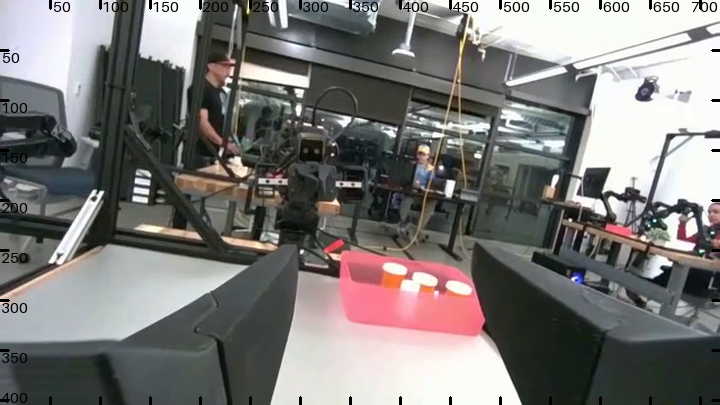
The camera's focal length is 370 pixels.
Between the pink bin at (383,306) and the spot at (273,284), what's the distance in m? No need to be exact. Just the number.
0.5

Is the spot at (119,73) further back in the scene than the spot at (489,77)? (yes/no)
no

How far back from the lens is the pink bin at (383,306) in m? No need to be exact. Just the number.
0.6

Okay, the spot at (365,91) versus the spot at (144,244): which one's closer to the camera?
spot at (144,244)

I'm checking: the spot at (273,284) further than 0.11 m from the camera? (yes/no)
no

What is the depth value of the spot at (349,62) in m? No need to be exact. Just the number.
4.0

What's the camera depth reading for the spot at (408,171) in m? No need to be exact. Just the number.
3.9

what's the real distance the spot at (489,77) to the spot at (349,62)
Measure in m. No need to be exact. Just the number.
1.7

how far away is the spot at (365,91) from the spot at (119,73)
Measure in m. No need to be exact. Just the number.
3.6

